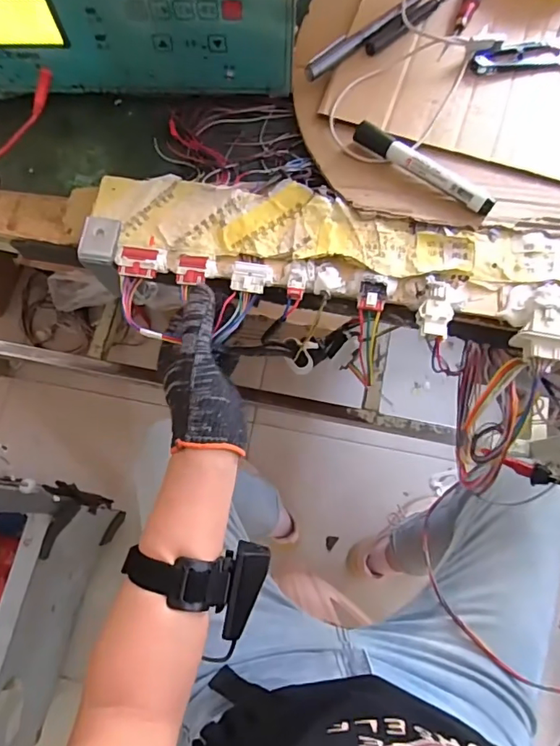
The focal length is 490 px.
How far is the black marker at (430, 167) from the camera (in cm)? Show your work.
Opposite edges: (355, 129), (491, 209)
Actual size parallel to the image plane ≈ 13.4 cm
Size in the image = √((491 − 355)² + (209 − 129)²) = 158 px
Distance from the camera = focal length × actual size ÷ size in the image = 490 × 13.4 ÷ 158 = 41.6 cm
